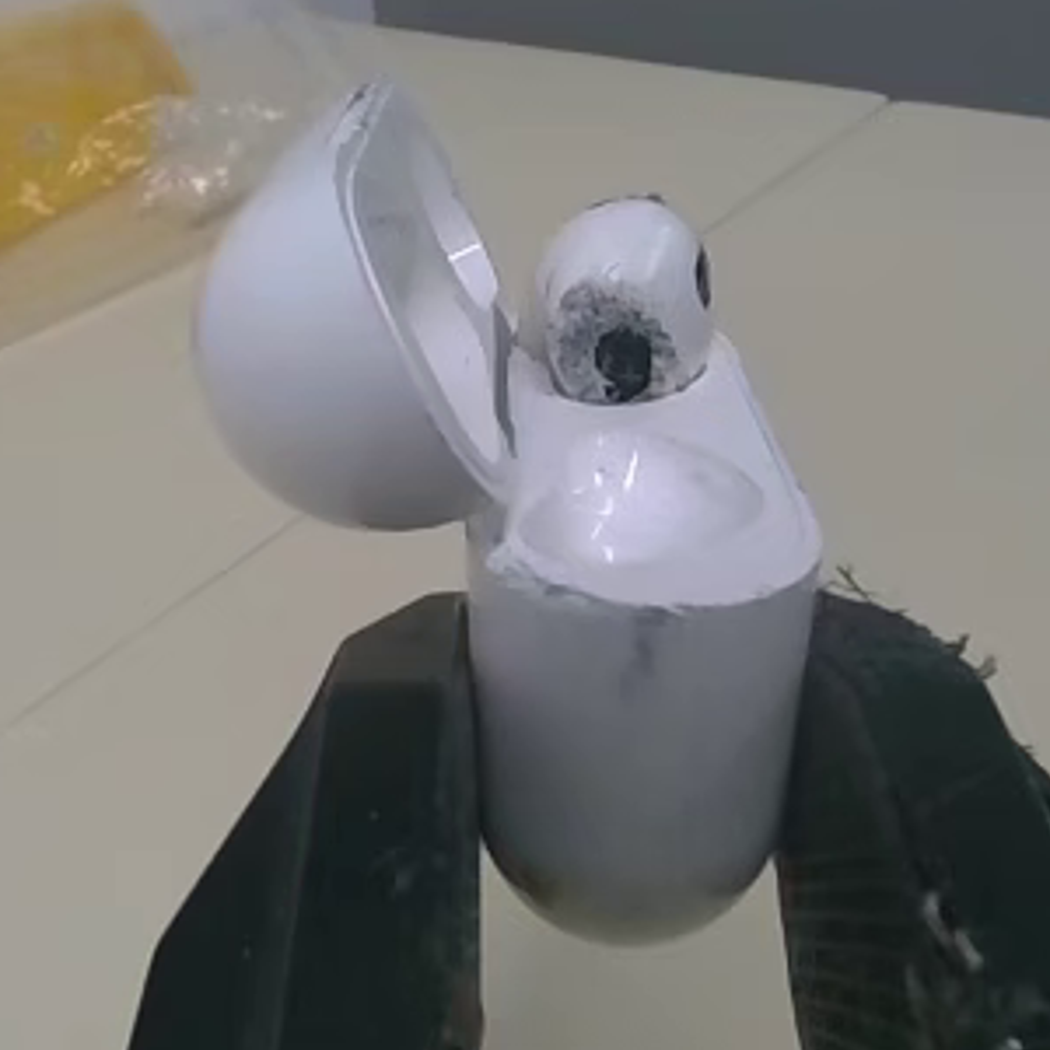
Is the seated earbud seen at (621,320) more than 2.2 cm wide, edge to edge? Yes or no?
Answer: no
